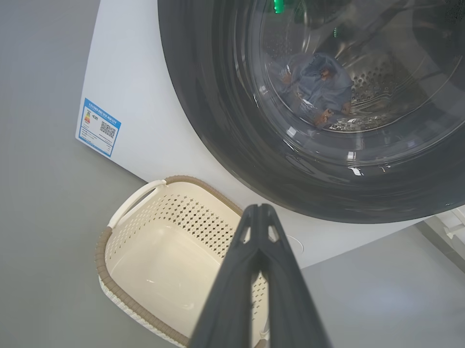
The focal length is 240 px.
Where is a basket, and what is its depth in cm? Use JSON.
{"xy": [166, 237], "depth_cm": 48.4}
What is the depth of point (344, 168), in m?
0.369
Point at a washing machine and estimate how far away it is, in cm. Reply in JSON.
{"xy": [355, 111], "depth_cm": 41.1}
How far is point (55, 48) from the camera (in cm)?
54.2
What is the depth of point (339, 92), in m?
0.401
